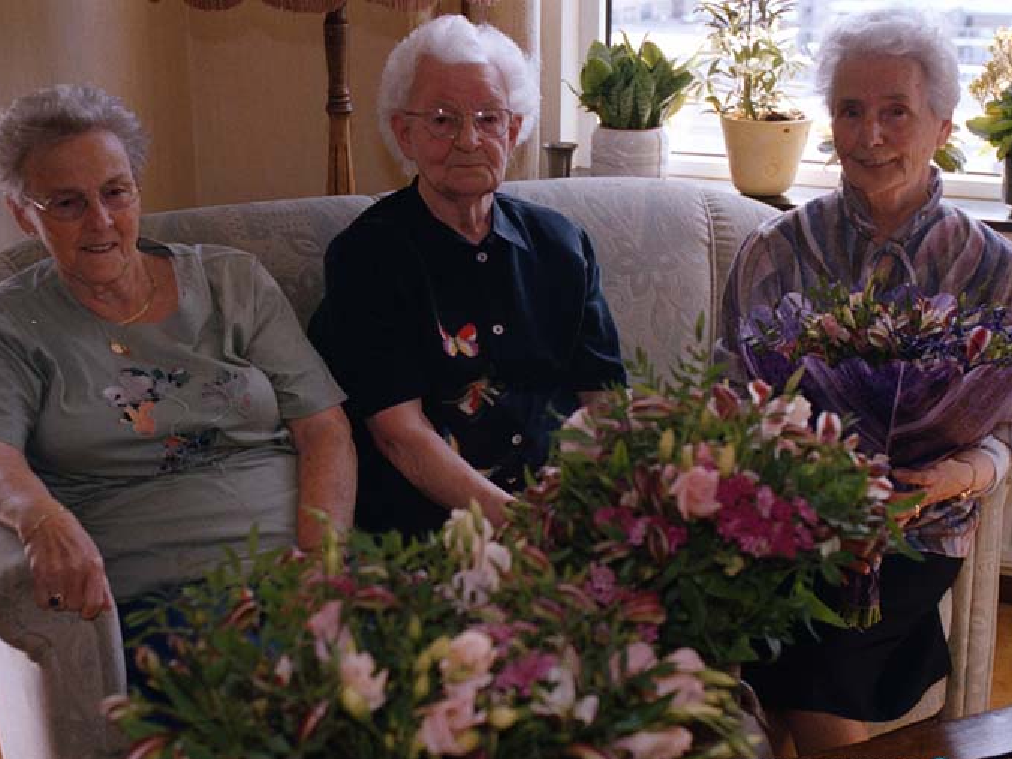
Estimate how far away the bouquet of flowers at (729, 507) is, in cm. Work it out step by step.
Endpoints: (562, 424), (863, 623)
Physical size ≈ 32.9 cm
Apparent size = √((863 − 562)² + (623 − 424)²) = 361 px
Focal length ≈ 1340 px
Distance from the camera = focal length × physical size ÷ apparent size = 1340 × 32.9 ÷ 361 = 122.1 cm
